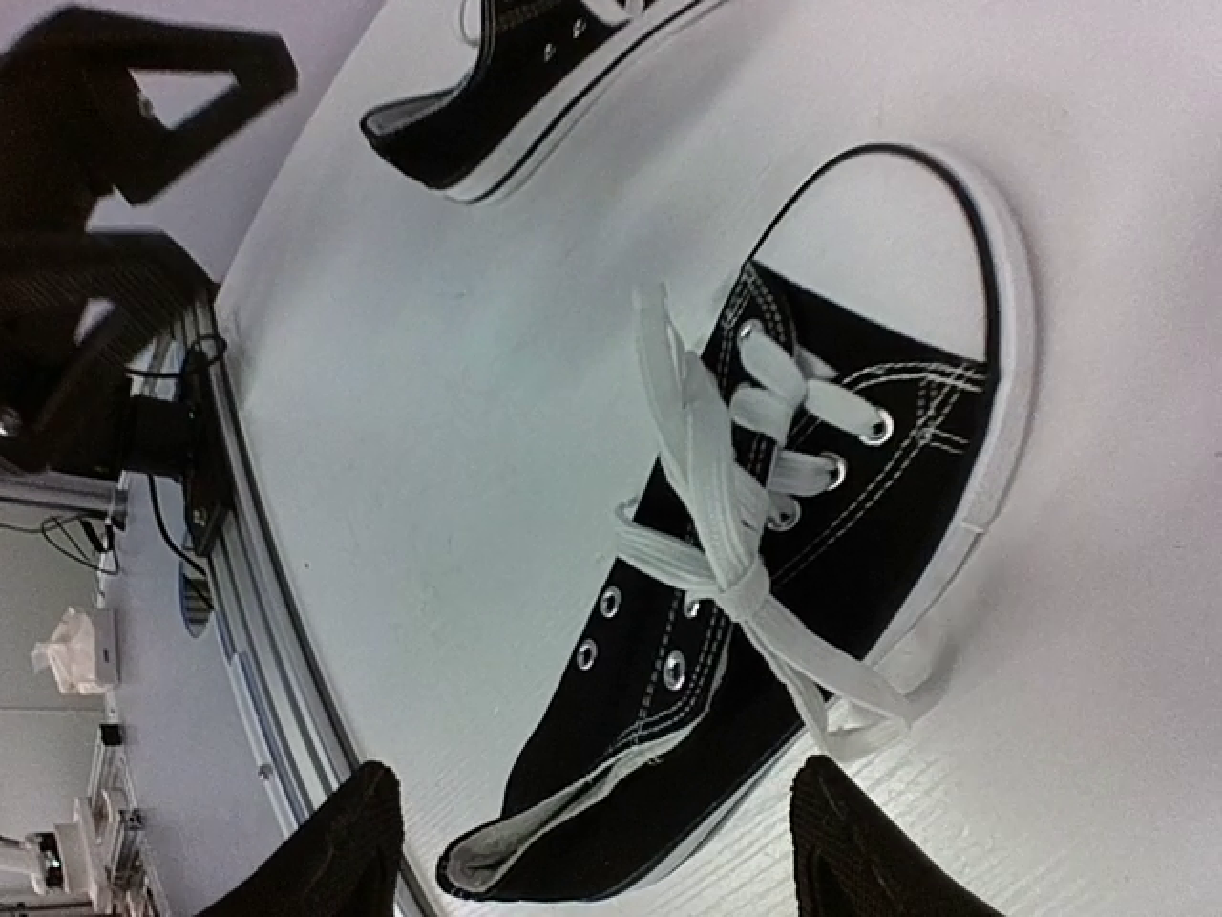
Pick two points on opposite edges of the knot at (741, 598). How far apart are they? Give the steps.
Physical span ≈ 1.1 cm
Opposite edges: (726, 612), (767, 575)
Apparent span = √((767 - 726)² + (612 - 575)²) = 55 px
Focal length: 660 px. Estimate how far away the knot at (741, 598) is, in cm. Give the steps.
Distance = focal length × physical span / apparent span = 660 × 1.1 / 55 = 13.2 cm
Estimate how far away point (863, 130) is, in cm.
19.0
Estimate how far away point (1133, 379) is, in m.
0.133
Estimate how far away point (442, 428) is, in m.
0.298
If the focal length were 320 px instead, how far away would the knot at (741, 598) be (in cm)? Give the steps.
Distance = focal length × physical span / apparent span = 320 × 1.1 / 55 = 6.4 cm
